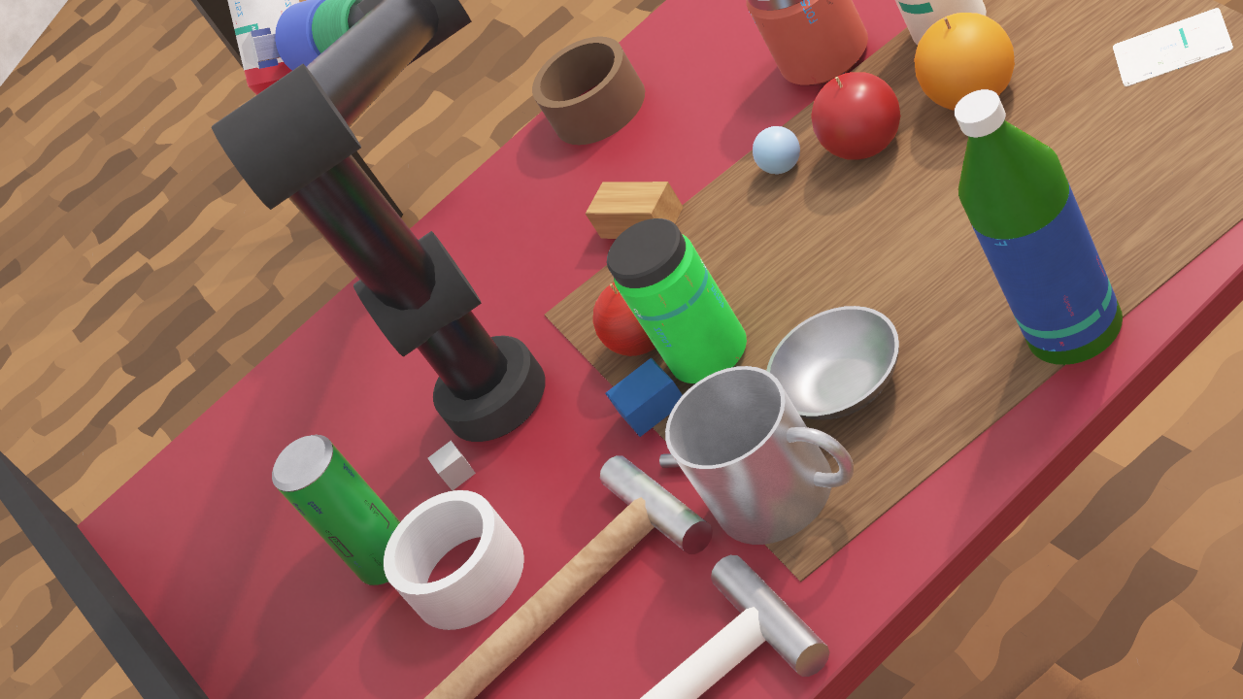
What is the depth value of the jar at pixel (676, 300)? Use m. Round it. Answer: 1.5 m.
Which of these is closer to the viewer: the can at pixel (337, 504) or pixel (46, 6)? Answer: The can at pixel (337, 504).
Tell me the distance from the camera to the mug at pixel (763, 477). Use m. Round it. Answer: 1.4 m.
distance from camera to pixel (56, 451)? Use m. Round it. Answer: 3.0 m.
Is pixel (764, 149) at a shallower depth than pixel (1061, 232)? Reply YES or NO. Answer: NO.
